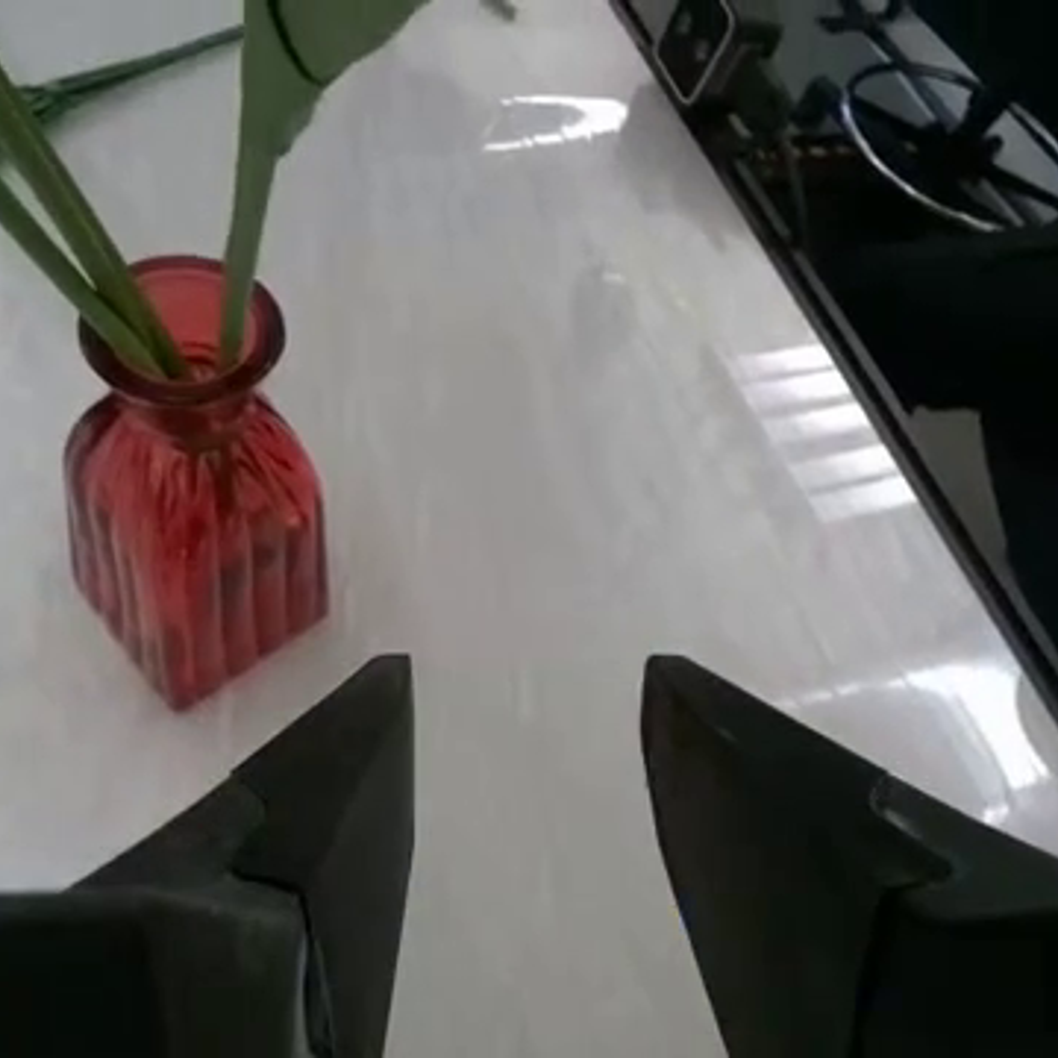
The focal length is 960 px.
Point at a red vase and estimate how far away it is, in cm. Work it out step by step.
Pixel: (192, 486)
Edges: (70, 491), (316, 473)
Apparent size = √((316 − 70)² + (491 − 473)²) = 247 px
Physical size ≈ 5.5 cm
Depth = focal length × physical size ÷ apparent size = 960 × 5.5 ÷ 247 = 21.4 cm
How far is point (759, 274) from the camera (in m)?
0.388
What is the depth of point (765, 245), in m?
0.400
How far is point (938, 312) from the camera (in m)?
0.831
